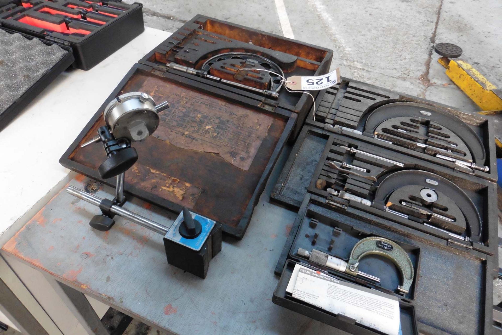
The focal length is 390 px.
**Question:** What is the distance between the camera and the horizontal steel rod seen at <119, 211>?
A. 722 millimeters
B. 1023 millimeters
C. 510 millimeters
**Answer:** C.

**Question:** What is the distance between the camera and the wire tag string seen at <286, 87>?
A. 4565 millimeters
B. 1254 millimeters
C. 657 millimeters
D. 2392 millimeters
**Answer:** C.

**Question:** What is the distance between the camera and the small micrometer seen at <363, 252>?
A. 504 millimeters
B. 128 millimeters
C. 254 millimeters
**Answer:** A.

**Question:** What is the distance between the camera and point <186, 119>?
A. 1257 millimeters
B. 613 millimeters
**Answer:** B.

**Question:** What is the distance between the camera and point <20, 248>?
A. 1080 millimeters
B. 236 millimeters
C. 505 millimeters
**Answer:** C.

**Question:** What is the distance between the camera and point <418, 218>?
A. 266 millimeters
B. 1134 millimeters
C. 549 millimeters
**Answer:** C.

